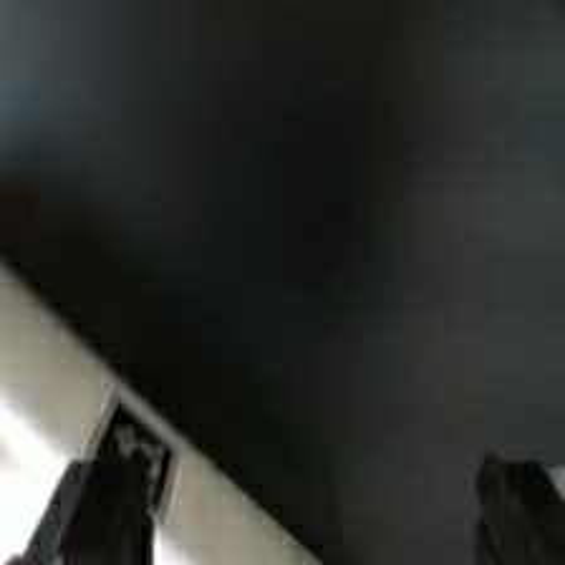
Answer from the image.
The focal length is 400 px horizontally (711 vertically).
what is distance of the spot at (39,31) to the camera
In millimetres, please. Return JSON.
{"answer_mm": 119}

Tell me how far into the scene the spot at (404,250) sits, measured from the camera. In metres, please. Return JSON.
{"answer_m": 0.136}

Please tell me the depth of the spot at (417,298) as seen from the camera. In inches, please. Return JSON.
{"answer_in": 5.5}

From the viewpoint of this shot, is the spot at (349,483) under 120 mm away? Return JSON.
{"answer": false}

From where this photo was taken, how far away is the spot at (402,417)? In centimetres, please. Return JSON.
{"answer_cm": 14.4}

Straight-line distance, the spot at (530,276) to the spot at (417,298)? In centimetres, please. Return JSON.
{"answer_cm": 4.0}

